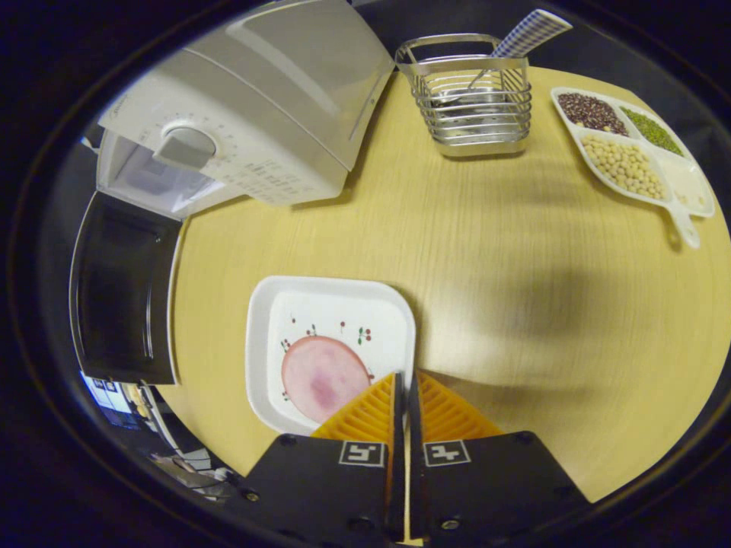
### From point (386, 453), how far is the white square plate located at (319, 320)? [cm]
12.6 cm

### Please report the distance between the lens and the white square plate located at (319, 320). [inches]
6.9 in

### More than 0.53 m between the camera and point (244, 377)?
no

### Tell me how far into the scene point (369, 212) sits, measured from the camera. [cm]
18.0 cm

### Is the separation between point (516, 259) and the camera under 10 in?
yes

